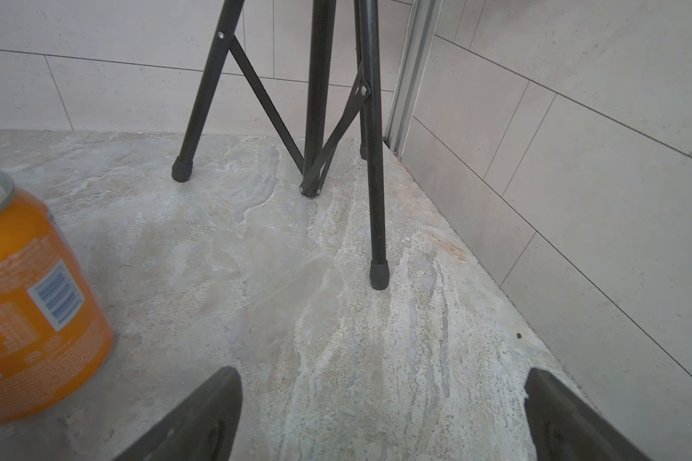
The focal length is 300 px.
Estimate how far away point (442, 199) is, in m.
0.47
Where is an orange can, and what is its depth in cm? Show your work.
Pixel: (41, 327)
Edges: (42, 202), (42, 409)
Size in the image = 409 - 202 = 207 px
True size ~ 10.2 cm
Distance = focal length * true size / size in the image = 300 * 10.2 / 207 = 14.8 cm
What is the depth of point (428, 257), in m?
0.32
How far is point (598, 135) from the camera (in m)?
0.26
